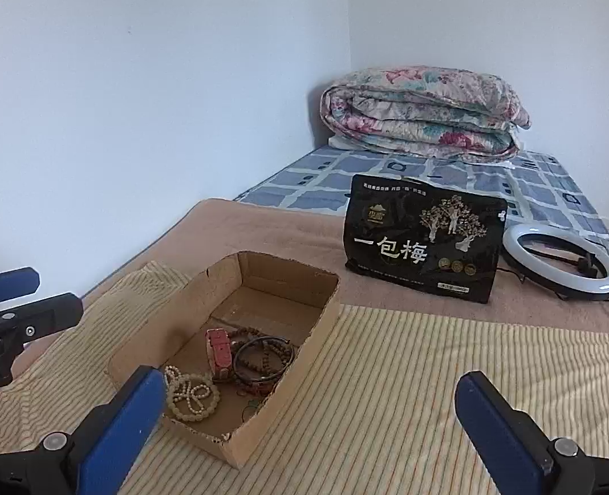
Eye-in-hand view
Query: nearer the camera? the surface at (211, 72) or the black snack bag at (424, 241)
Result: the black snack bag at (424, 241)
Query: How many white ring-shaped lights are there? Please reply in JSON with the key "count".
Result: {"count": 1}
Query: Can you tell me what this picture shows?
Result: An open cardboard box holding beaded bracelets and a red-strapped watch sits on a striped cloth on a bed, with a black packaged snack bag and a folded floral quilt behind it.
